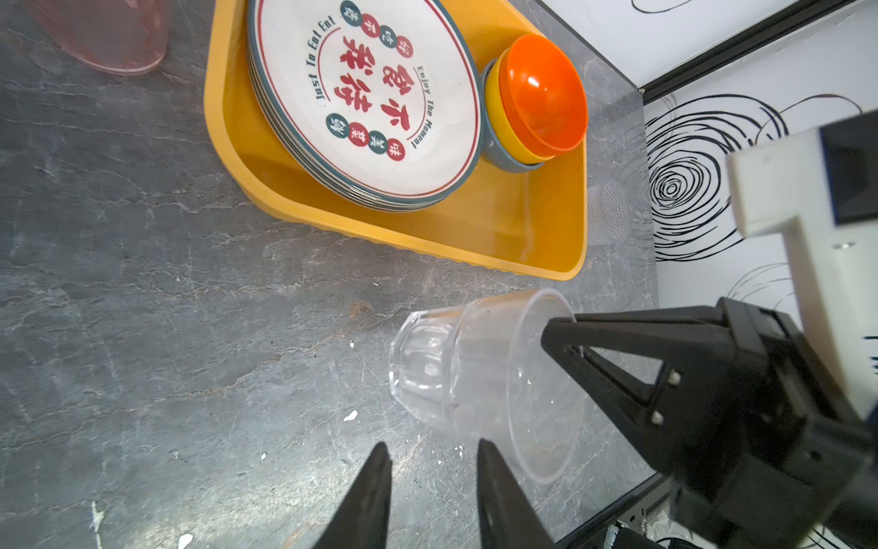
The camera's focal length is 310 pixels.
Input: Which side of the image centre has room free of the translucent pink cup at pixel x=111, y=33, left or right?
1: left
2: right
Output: 2
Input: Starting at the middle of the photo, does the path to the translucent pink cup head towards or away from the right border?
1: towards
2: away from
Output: 2
